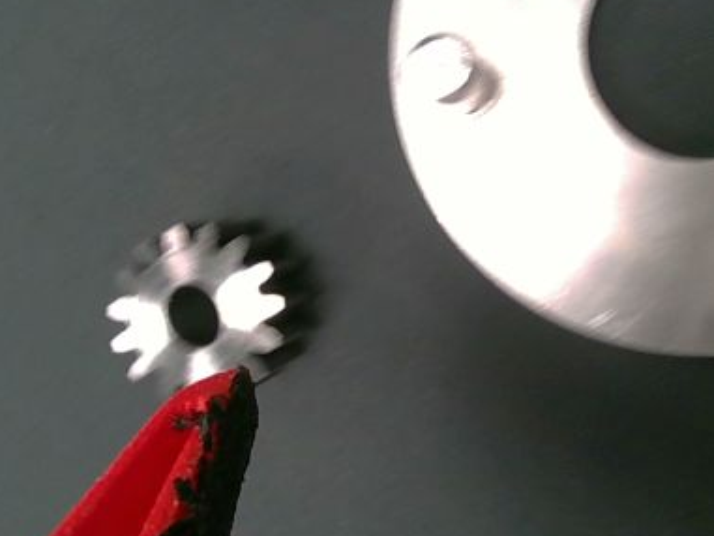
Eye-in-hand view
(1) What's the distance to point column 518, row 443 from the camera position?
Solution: The depth is 17.4cm.
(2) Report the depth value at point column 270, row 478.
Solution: Close to 19.4cm.
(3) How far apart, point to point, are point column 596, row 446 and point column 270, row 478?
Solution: About 8.3cm apart.
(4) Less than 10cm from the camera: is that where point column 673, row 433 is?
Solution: No
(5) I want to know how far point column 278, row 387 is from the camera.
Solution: Roughly 19.0cm.
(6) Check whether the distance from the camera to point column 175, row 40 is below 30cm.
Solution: Yes
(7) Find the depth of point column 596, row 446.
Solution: Estimated at 16.8cm.
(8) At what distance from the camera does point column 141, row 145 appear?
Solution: 19.2cm.
